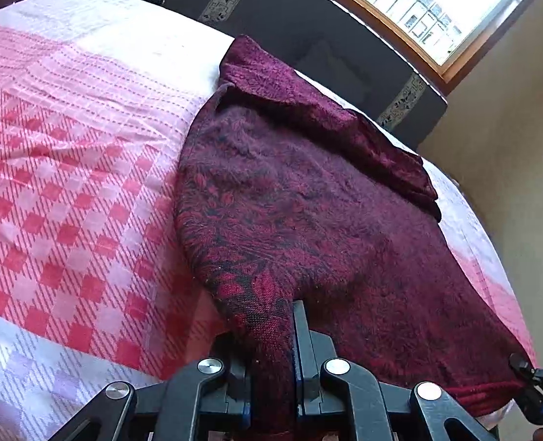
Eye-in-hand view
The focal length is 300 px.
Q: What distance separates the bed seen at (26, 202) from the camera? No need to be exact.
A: Approximately 14 cm.
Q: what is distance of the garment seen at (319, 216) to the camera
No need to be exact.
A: It's about 26 cm away.
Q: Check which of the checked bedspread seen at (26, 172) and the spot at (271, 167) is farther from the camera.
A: The spot at (271, 167) is deeper.
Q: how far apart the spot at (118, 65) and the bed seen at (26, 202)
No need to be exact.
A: roughly 22 cm
